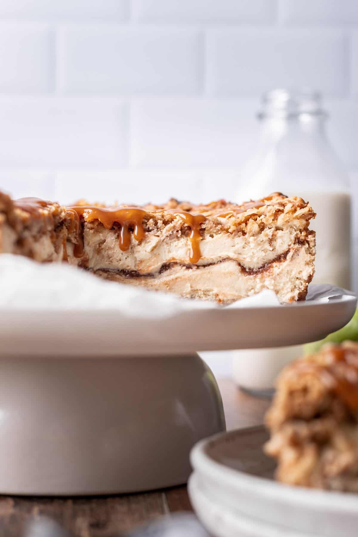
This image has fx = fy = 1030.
Of the bottle neck and the spot at pixel (104, 266), the shallower in depth is the spot at pixel (104, 266).
The depth of the glass milk bottle at (308, 180) minus the depth of the spot at pixel (267, 213) comes out to 17.3 centimetres.
A straight line from the bottle neck at (293, 126) to the glass milk bottle at (308, 180) would be 4.0 centimetres long.
The depth of the spot at pixel (294, 68) is 82.9 centimetres.
The spot at pixel (235, 148) lies at roughly 83.4 centimetres from the camera.
Measured in 3D, the distance from the spot at pixel (267, 213) to the spot at pixel (294, 68) is 29.3 centimetres.
